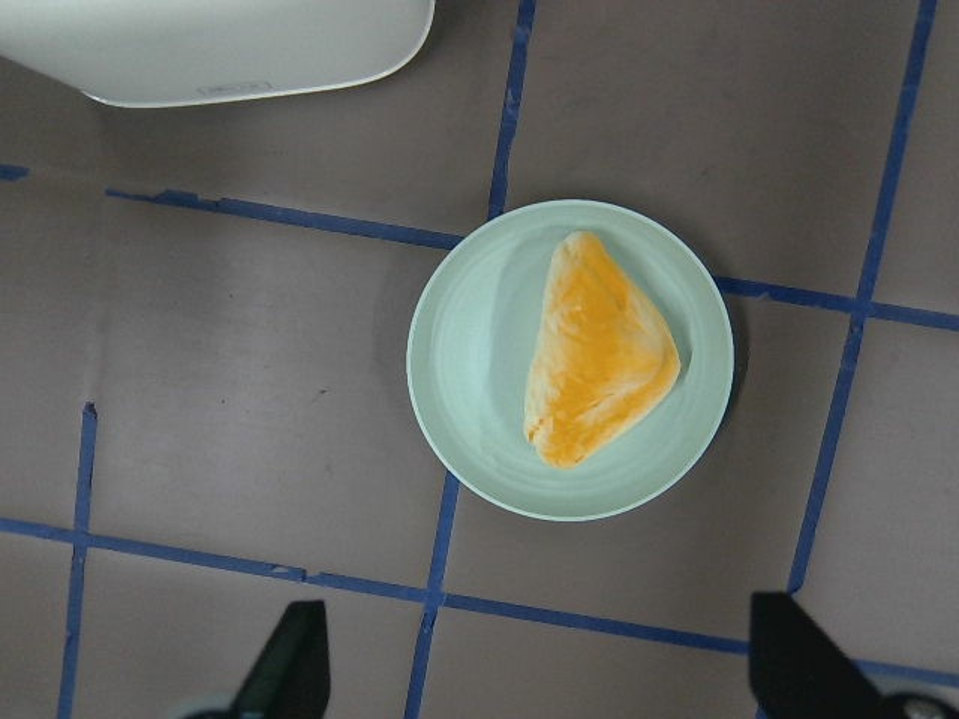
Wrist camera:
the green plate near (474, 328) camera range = 44 cm
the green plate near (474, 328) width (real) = 20 cm
